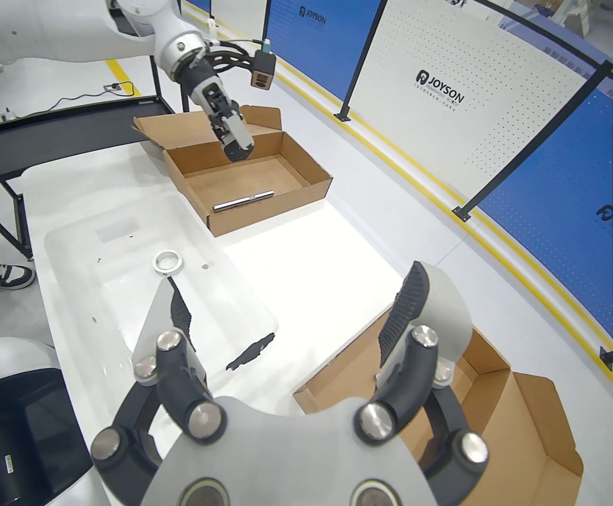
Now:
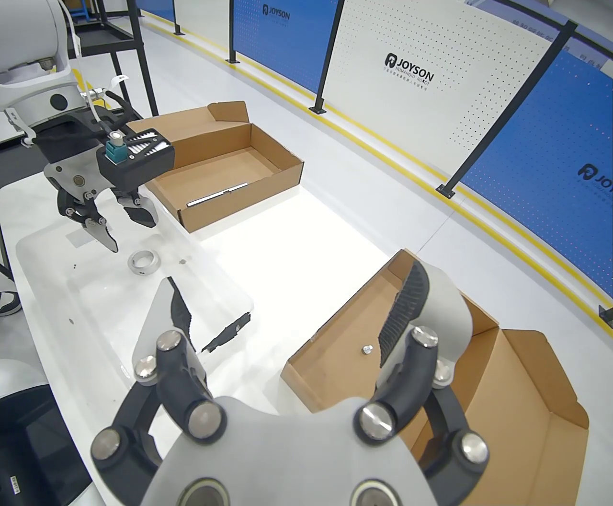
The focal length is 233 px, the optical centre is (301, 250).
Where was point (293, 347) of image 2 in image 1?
[307, 366]
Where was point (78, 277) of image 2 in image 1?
[101, 271]
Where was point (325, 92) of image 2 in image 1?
[352, 101]
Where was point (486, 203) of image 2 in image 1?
[501, 231]
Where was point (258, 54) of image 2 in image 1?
[290, 56]
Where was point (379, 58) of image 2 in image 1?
[410, 74]
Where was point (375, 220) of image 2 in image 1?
[388, 235]
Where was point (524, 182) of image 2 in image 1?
[542, 215]
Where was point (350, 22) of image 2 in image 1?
[386, 35]
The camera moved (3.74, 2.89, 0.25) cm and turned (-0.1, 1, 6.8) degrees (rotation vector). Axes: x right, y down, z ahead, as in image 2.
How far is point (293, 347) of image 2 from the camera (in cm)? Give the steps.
Match in image 1: (307, 366)
Lens distortion: small
Without the rotation = (307, 366) rotated by (0.1, -1, -6.8) degrees = (317, 364)
Shift in x = 317 - 293 = 24 px
Pixels from centre = 317 - 301 = 16 px
Depth = (focal length * move right - pixels from centre * move ahead) / shift = (233 * 3.74 - 16 * 0.25) / 24 = (871.42 - 4) / 24 = 867.42 / 24 = 36.1 cm
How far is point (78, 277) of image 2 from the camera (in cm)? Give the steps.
Match in image 1: (101, 271)
Lens distortion: too large to triangulate
Depth: about 35.9 cm
